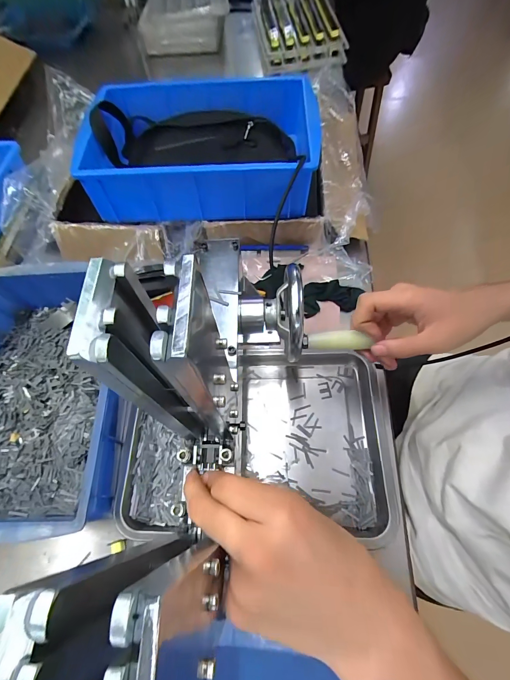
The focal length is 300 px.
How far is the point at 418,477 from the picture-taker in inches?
16.25

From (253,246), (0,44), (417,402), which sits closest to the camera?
(417,402)

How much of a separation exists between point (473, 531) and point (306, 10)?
116.1 cm

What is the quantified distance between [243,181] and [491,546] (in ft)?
1.803

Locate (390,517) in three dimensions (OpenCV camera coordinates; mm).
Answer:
(162, 214, 339)

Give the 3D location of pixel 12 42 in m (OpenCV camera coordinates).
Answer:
(-0.628, -0.756, 0.861)

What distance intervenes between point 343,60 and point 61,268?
2.939 feet

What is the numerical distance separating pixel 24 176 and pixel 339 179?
538 mm

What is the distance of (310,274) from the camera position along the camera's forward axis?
1.745ft

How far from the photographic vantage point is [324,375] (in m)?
0.441

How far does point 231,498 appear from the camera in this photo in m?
0.172

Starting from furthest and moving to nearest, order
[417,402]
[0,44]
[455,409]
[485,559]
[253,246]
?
[0,44], [253,246], [417,402], [455,409], [485,559]

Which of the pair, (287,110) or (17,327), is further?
(287,110)

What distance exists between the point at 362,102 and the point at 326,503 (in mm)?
1635

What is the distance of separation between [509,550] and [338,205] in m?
0.519

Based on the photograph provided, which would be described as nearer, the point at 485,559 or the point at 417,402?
the point at 485,559

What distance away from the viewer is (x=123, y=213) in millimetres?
509

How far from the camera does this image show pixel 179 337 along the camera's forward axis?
10.7cm

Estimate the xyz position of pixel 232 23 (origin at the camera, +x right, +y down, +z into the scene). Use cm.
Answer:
(-6.3, -83.8, 91.9)

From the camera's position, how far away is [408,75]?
6.976 ft

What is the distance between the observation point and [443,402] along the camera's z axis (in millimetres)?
454

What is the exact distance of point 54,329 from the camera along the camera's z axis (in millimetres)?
465

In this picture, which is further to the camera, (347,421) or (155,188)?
(155,188)
